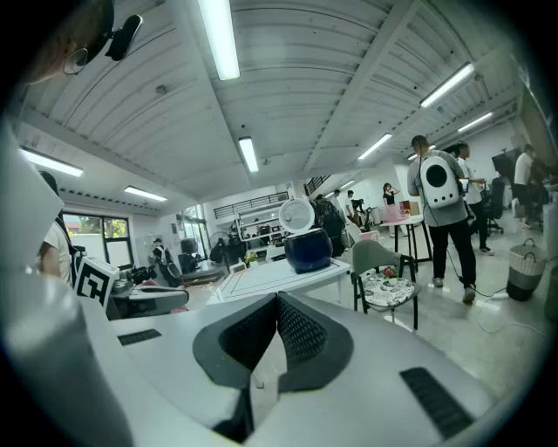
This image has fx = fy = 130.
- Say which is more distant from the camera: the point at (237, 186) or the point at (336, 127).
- the point at (237, 186)
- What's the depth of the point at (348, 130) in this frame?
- roughly 8.0 feet
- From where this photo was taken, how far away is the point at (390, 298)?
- roughly 2.2 feet
